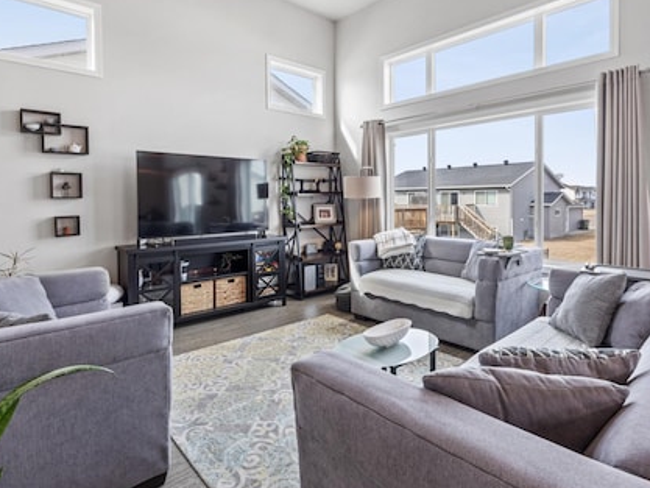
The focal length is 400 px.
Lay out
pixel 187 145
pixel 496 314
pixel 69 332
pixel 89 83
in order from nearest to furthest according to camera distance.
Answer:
1. pixel 69 332
2. pixel 496 314
3. pixel 89 83
4. pixel 187 145

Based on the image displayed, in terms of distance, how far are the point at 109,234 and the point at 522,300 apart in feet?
12.5

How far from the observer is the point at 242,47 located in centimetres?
464

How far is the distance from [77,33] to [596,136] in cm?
480

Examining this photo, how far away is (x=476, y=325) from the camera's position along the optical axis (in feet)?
10.5

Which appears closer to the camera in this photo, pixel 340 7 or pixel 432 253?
pixel 432 253

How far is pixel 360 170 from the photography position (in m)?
5.21

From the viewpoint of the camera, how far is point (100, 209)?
12.6 feet

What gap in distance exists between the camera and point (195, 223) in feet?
13.7

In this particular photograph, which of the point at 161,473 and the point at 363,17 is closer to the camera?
the point at 161,473

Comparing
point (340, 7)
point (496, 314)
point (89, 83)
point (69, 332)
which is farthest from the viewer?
point (340, 7)

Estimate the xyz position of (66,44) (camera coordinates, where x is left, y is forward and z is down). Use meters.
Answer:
(2.43, 3.60, -1.88)

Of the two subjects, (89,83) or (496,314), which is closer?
(496,314)

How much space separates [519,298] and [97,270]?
3.25 m

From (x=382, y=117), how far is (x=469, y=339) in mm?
3065

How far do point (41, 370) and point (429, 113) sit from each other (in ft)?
14.0

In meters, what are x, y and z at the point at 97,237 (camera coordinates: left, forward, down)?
(2.18, 3.83, -0.08)

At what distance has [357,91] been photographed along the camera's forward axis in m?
5.35

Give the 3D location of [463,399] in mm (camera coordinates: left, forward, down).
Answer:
(-326, 972, 360)

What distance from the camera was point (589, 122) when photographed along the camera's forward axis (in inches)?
136

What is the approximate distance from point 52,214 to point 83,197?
0.95 feet

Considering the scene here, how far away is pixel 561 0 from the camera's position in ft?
11.3

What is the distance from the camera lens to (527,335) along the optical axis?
2.30 metres
